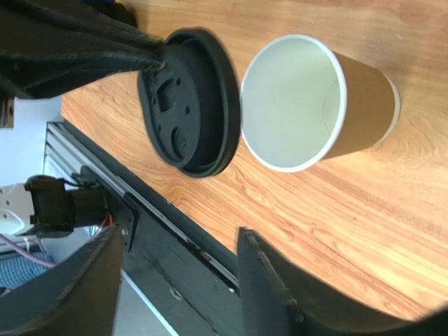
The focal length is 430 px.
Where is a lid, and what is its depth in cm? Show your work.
Location: (190, 104)
Endpoints: (175, 31), (206, 177)
Size in the image = √((206 − 175)² + (177 − 31)²) = 149 px
Real size ≈ 8.6 cm
Distance from the camera = focal length × real size / size in the image = 430 × 8.6 / 149 = 24.8 cm
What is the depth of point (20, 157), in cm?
93.3
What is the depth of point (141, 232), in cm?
62.3
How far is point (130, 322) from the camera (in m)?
0.671
